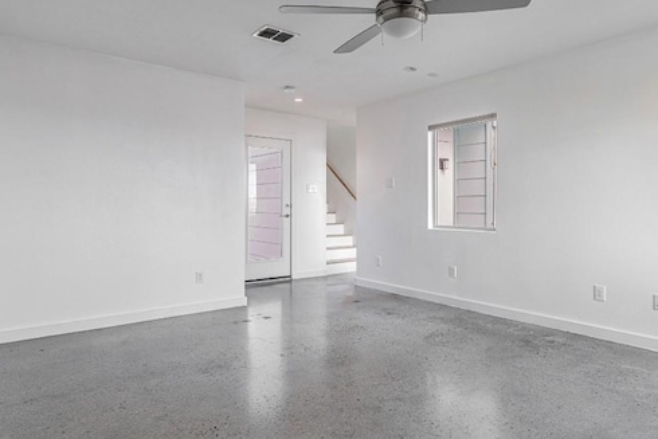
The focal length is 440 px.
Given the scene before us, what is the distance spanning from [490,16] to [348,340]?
8.96 ft

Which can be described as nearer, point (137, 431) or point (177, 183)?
point (137, 431)

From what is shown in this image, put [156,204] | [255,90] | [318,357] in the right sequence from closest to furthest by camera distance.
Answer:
[318,357]
[156,204]
[255,90]

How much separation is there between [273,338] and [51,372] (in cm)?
154

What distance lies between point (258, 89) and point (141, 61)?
4.44 ft

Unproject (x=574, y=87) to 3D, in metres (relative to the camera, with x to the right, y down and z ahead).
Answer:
(2.16, -1.16, 3.70)

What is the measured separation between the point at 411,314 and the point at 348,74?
8.50ft

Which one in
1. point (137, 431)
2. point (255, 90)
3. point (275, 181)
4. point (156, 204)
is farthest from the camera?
point (275, 181)

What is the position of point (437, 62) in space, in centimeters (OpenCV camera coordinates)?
(104, -151, 411)

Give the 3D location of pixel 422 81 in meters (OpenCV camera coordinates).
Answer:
(1.04, -1.53, 4.76)

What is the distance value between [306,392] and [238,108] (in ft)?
11.0

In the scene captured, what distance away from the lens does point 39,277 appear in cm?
385

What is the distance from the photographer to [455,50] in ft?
12.4

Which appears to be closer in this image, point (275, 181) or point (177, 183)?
point (177, 183)

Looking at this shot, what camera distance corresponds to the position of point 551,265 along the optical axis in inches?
154

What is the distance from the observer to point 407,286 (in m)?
5.46

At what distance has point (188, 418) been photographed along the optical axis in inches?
92.7

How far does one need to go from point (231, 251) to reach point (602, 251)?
365 cm

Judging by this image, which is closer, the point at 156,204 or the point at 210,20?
the point at 210,20

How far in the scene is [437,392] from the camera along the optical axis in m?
2.58

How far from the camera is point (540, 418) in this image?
87.9 inches

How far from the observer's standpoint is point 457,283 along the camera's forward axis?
15.8 feet

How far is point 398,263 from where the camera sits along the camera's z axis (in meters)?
5.59
